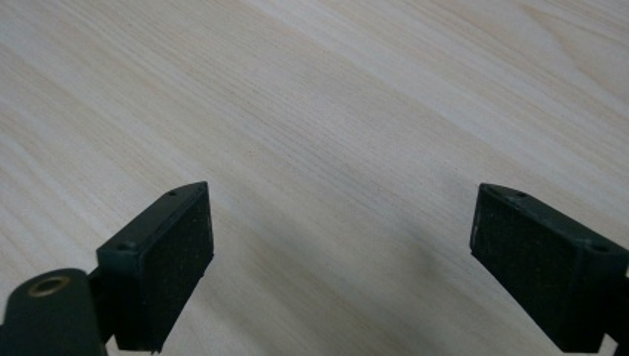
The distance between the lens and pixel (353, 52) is 14.1 cm.
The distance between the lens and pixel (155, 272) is 6.5 cm.
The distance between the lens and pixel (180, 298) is 7.7 cm.
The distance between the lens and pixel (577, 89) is 13.3 cm.
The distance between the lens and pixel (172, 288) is 7.3 cm.
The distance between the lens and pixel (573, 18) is 14.2 cm.
